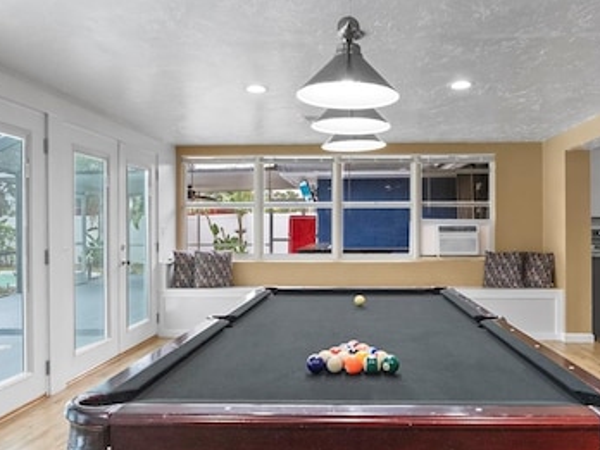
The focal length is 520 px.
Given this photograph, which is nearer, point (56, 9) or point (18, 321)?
point (56, 9)

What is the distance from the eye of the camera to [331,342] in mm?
2122

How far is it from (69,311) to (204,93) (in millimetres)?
2030

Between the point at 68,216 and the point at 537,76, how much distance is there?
11.9 ft

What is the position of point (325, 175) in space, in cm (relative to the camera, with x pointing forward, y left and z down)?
(691, -35, -66)

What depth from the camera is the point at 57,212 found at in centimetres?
414

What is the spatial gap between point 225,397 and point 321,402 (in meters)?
0.28

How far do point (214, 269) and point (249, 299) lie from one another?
3.12 metres

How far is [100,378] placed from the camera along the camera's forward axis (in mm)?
4571

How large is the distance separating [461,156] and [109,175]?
389cm

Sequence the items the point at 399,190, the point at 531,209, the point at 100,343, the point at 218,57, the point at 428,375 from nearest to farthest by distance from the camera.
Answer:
1. the point at 428,375
2. the point at 218,57
3. the point at 100,343
4. the point at 531,209
5. the point at 399,190

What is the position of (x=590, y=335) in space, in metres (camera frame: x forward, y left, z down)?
(5.40, -3.17, 1.20)

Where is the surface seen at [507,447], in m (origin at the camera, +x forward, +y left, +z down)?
(1.17, -0.48, 0.52)

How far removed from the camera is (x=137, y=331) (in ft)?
18.4

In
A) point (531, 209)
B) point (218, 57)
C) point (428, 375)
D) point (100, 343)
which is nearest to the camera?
point (428, 375)

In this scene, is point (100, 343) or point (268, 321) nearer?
point (268, 321)

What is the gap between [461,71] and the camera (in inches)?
130

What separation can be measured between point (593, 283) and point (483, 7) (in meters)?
4.46

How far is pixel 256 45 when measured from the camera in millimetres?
2892

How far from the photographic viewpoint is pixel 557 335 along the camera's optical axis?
18.2ft

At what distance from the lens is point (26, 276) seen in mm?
3835

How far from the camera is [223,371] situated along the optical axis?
1.73m

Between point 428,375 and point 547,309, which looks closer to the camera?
point 428,375
